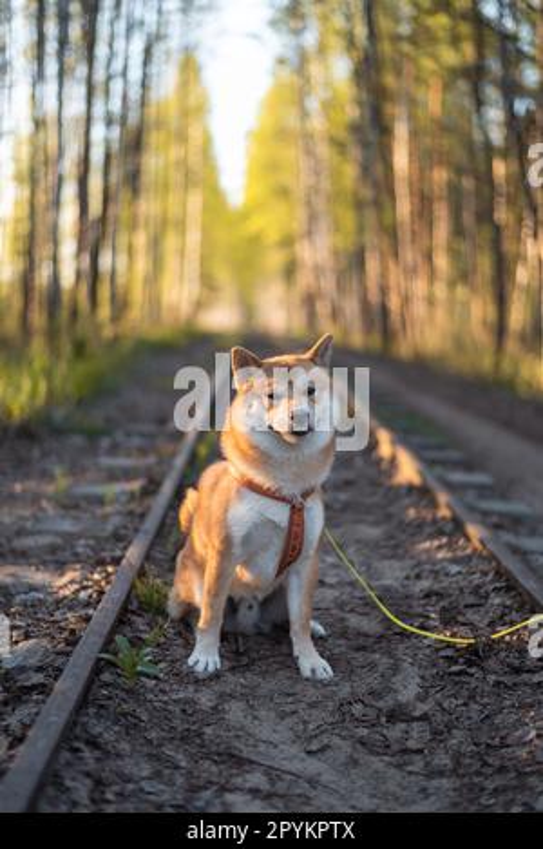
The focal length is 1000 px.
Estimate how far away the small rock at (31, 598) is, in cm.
526.2
